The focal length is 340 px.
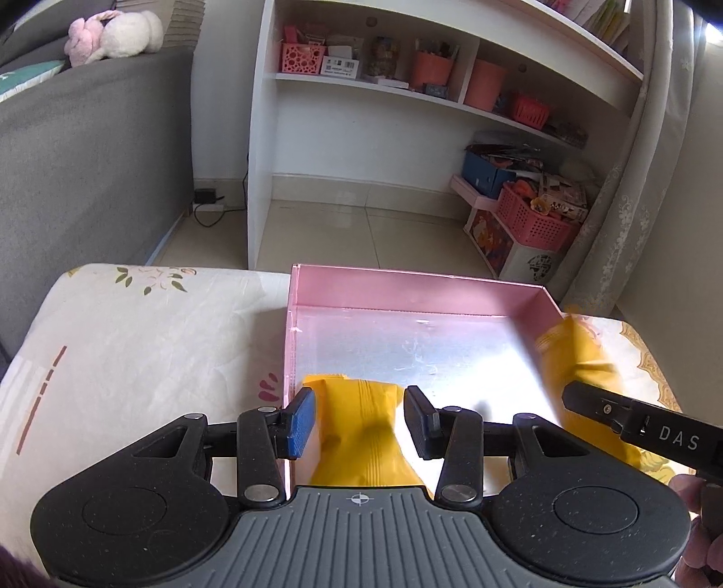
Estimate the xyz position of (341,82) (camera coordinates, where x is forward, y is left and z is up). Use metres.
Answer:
(0.700, 0.052, 0.576)

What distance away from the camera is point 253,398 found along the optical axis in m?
0.228

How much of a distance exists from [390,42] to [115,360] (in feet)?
3.133

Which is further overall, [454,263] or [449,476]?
[454,263]

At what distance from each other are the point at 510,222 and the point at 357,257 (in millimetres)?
462

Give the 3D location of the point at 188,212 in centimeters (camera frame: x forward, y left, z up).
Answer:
(90.3, 53.1, 30.8)

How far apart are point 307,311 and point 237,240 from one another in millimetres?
694

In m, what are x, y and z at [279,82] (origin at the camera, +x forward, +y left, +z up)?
(0.782, 0.235, 0.659)

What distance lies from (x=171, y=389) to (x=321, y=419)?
12.2cm

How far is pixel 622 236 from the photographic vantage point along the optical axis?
24.85 inches

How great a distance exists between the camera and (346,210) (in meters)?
1.118

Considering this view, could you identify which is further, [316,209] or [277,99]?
[316,209]

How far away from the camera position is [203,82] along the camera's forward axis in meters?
0.716

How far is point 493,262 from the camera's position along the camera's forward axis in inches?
39.47

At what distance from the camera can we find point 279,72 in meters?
0.678

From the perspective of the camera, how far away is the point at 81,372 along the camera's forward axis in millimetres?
200

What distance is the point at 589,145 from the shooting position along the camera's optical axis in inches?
31.80

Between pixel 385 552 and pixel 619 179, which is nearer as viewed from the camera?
pixel 385 552

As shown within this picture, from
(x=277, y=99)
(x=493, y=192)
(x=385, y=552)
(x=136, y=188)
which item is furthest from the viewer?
(x=493, y=192)

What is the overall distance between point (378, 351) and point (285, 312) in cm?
8.9

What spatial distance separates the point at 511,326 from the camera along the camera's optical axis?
0.330 m

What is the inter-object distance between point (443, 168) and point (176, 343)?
1087mm

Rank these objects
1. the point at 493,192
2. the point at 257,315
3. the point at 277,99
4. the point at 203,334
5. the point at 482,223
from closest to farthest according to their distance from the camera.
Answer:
1. the point at 203,334
2. the point at 257,315
3. the point at 277,99
4. the point at 493,192
5. the point at 482,223
